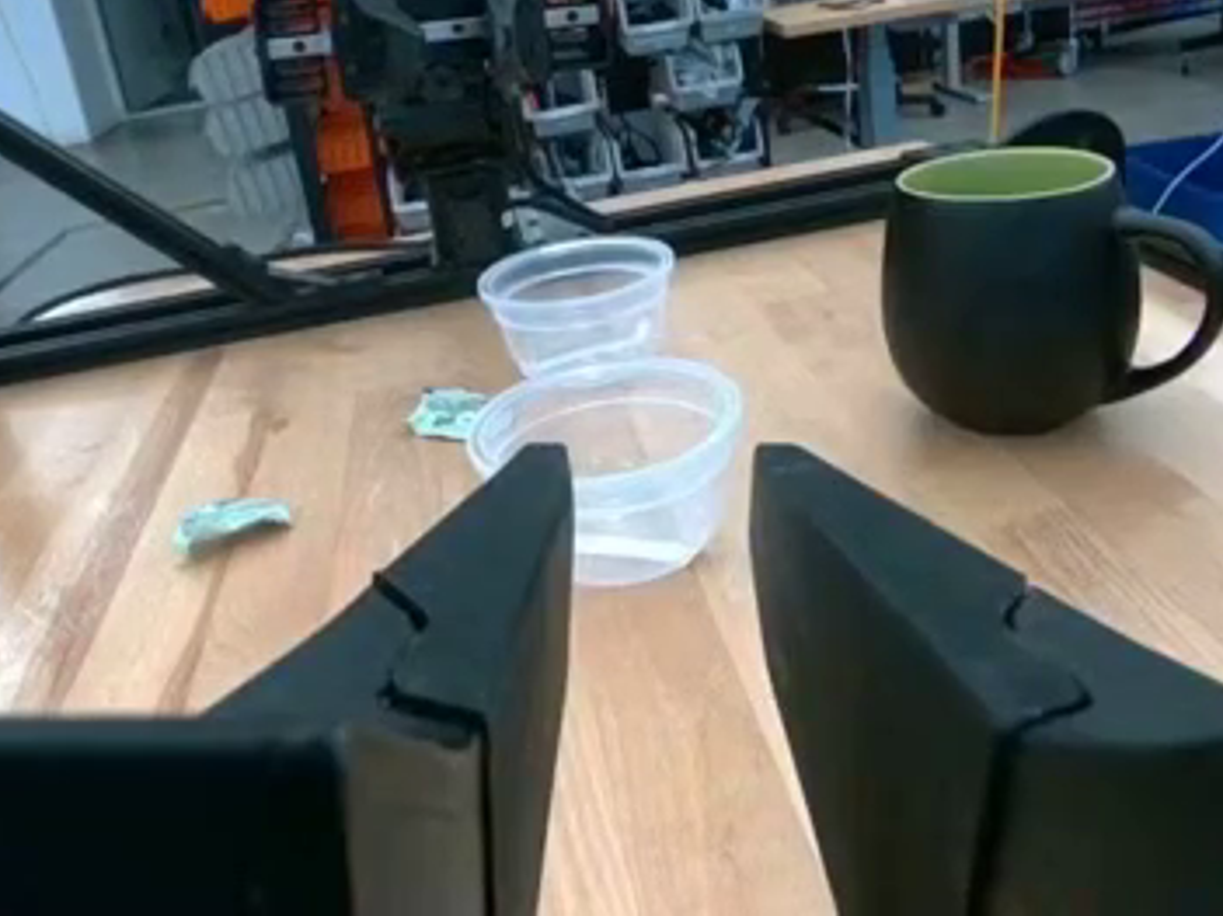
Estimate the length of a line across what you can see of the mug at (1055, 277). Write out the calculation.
Real span ≈ 12.2 cm
Endpoints: (1055, 148), (1055, 426)
Span in the image = 426 − 148 = 278 px
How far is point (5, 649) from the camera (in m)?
0.444
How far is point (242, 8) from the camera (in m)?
2.647
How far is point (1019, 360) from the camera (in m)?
0.442
